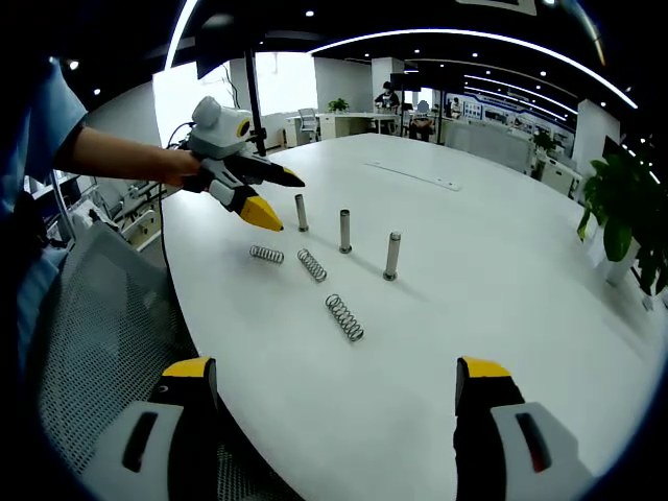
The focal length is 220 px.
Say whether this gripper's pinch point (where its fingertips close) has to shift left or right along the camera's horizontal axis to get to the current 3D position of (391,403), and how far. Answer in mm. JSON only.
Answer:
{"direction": "right", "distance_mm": 39}

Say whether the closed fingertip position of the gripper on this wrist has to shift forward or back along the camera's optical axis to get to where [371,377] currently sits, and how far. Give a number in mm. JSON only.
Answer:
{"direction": "forward", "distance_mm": 38}

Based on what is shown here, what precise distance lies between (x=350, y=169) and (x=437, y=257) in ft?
1.327

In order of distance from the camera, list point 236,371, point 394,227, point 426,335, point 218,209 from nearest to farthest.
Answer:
1. point 236,371
2. point 426,335
3. point 394,227
4. point 218,209

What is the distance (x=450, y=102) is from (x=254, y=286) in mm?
7267

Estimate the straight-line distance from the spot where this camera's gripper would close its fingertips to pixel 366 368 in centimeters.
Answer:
5.8

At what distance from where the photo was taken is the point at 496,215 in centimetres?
36.3

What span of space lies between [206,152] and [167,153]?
6.3 cm

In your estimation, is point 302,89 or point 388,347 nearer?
point 388,347

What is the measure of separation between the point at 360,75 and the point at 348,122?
2.713 metres

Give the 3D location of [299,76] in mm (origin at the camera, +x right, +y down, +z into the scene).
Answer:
(-879, -4132, 3674)

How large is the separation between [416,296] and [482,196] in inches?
15.27

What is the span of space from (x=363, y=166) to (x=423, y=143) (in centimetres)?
59.3

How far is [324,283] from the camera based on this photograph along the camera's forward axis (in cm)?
25.1

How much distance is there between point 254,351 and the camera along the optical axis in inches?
7.28

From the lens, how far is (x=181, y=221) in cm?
41.7

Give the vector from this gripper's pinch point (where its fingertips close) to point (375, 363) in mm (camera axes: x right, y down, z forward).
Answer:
(28, 28, 47)

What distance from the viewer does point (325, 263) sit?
27.8cm

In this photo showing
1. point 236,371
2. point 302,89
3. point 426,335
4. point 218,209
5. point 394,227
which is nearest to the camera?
point 236,371

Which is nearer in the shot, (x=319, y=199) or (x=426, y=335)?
(x=426, y=335)

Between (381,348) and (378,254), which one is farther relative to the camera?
(378,254)

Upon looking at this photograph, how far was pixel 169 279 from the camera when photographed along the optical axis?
276 mm

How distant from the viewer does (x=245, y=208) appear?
22.2 centimetres

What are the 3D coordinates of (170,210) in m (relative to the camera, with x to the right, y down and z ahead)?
(-0.479, -0.140, 0.488)

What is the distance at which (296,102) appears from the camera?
404.5cm

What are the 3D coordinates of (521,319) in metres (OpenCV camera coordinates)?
(0.212, 0.070, 0.182)

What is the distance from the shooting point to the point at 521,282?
22.5cm
